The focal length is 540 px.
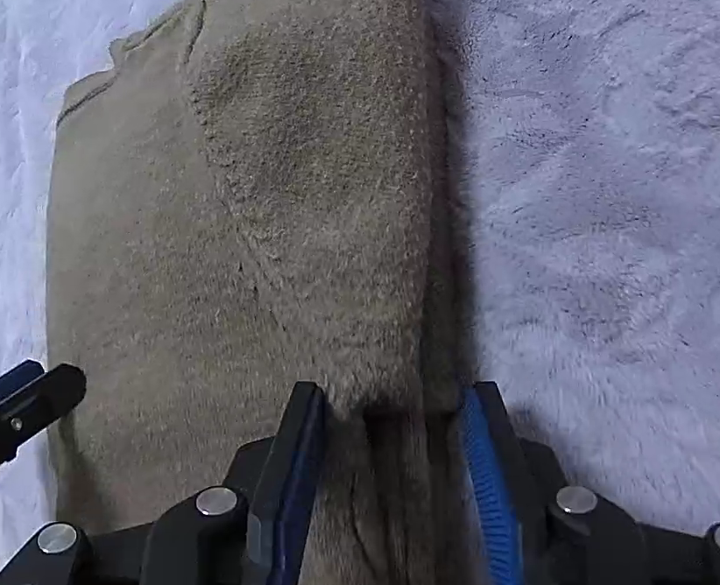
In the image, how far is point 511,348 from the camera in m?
0.132

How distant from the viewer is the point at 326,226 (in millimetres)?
139

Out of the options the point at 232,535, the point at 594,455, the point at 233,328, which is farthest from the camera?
the point at 233,328

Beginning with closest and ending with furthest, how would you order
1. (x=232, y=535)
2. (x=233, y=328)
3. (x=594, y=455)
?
(x=232, y=535), (x=594, y=455), (x=233, y=328)

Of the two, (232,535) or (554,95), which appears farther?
(554,95)

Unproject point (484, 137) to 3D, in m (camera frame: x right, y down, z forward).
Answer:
(0.035, -0.043, 0.144)

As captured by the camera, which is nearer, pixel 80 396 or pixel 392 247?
pixel 392 247

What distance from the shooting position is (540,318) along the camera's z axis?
0.128 metres

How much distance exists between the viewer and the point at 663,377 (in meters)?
0.109

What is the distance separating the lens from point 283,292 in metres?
0.143

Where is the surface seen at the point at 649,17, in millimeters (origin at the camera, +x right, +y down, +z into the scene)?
(76, -72, 114)

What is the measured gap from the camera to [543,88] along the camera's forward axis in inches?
5.32

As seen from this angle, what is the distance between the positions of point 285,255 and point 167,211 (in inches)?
2.55

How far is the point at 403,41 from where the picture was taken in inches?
5.44

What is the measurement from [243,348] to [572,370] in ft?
0.294

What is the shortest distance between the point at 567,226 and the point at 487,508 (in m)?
0.074

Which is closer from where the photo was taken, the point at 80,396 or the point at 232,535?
the point at 232,535

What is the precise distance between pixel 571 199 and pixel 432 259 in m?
0.039

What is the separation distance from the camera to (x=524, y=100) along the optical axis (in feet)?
0.454

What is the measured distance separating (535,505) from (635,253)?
69 mm

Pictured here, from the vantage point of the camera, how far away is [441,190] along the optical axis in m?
0.140

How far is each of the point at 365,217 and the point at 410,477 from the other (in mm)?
64

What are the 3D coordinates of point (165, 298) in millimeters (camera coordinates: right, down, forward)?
(-67, 2, 177)
